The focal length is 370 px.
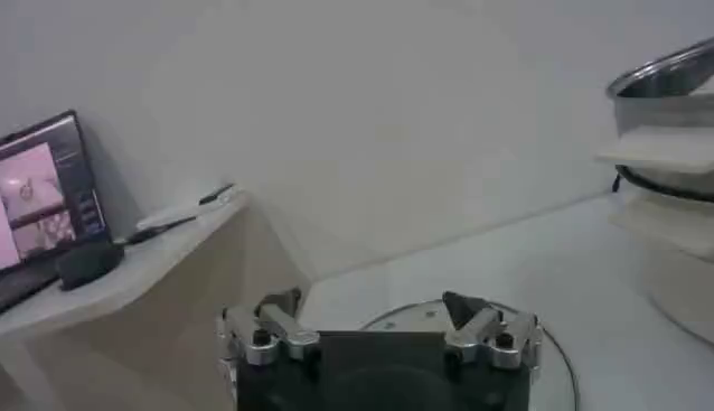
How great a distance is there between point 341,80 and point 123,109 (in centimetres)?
39.7

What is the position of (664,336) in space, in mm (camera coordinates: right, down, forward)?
(282, 120, 339)

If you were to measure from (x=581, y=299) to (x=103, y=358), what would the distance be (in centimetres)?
97.0

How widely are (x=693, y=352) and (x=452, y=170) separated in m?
0.388

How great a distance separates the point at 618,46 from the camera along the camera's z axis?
1.792 feet

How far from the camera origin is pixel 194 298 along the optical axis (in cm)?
76.9

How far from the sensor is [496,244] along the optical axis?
1.965 ft

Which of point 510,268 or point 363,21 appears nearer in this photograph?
point 510,268

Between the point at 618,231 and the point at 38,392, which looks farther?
the point at 38,392

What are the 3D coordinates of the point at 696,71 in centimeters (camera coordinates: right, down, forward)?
(34.3, -13.5, 37.4)

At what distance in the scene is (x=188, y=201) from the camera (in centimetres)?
69.3

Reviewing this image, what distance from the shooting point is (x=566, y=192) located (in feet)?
2.052

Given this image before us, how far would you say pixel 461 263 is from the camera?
584 mm

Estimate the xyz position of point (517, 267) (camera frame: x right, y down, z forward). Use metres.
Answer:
(0.228, 0.087, 0.524)

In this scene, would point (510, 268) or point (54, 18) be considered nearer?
point (510, 268)

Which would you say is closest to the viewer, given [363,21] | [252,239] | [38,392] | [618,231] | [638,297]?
[638,297]

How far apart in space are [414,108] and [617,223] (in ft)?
1.198

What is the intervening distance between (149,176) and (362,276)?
1.445 ft

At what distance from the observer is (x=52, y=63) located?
2.097 ft

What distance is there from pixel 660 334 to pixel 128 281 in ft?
1.735

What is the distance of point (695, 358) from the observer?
0.310m

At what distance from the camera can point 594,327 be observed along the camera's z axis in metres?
0.378

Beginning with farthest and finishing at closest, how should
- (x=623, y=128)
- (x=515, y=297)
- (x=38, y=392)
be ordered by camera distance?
(x=38, y=392) → (x=515, y=297) → (x=623, y=128)
